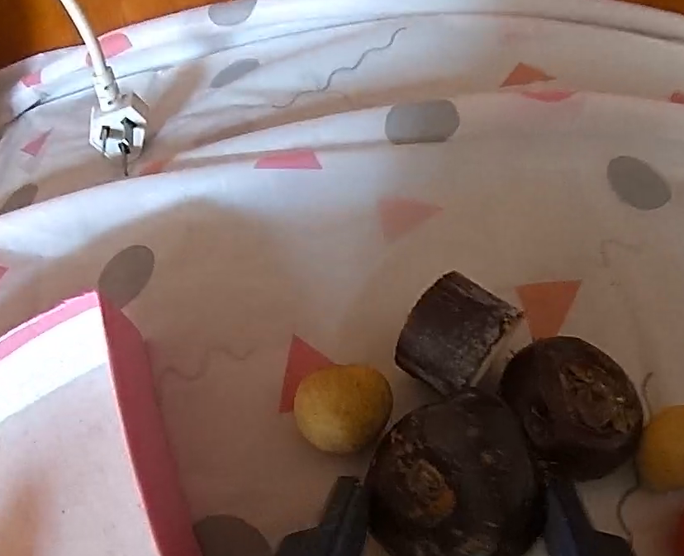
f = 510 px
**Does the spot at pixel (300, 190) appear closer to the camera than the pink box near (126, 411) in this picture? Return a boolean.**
false

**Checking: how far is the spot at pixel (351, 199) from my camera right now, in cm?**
roughly 19.8 centimetres

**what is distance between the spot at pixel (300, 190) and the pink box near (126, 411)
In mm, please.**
roughly 108 millimetres

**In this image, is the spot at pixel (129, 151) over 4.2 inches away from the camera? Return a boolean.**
true

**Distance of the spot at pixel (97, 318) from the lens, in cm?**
roughly 15.1 centimetres

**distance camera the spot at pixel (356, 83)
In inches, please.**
roughly 9.9 inches

